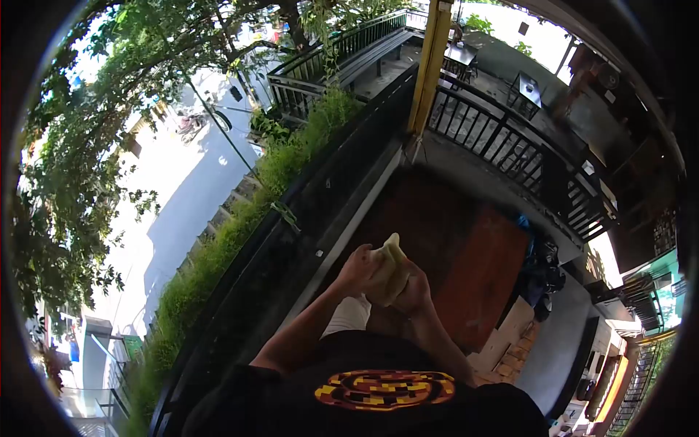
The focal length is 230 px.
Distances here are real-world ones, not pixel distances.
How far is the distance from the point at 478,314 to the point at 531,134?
2462 mm

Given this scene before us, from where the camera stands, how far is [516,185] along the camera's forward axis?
1352mm

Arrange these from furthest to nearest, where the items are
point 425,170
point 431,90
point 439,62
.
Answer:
point 425,170, point 431,90, point 439,62

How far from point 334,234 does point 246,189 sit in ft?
5.238

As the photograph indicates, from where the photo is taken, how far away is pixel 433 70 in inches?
37.59

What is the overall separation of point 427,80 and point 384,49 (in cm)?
289.1

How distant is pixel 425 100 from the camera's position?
1161 mm

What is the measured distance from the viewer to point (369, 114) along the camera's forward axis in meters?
1.034

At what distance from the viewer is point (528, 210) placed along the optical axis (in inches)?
52.52

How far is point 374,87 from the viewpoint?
324.5cm

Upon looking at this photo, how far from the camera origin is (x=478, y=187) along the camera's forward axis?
1371mm

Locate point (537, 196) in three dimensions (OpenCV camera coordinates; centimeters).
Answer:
(158.6, -22.4, 140.3)

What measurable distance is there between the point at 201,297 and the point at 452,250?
169.4 cm

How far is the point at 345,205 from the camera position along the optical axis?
1.270 meters

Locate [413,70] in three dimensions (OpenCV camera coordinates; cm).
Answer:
(41.2, -99.6, 118.0)

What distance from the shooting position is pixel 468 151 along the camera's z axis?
1441 millimetres

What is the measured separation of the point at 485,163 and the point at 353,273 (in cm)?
145.1

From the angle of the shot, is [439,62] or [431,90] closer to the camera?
[439,62]

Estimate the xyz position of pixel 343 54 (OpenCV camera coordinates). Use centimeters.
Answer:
(-10.3, -240.0, 252.9)

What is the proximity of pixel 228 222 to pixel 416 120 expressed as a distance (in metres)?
1.442

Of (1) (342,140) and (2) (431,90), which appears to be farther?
(2) (431,90)

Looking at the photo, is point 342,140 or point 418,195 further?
point 418,195

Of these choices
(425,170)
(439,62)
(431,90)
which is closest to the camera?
(439,62)
